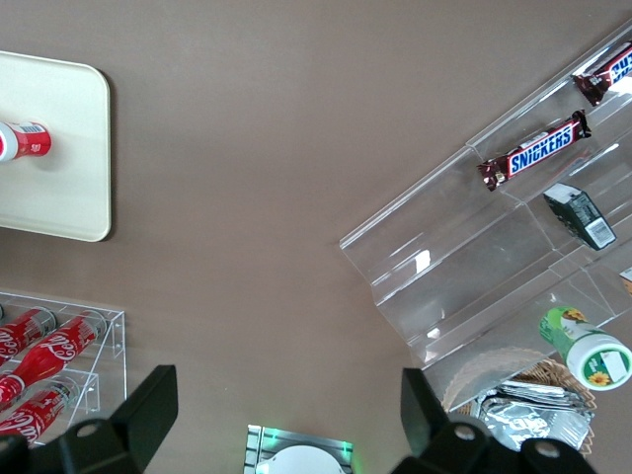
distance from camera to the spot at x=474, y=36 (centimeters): 50.9
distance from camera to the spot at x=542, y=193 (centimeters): 53.7
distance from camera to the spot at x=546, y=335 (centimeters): 49.1
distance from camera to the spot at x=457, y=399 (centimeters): 53.8
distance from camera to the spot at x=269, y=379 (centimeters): 69.2
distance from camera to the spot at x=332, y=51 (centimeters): 52.0
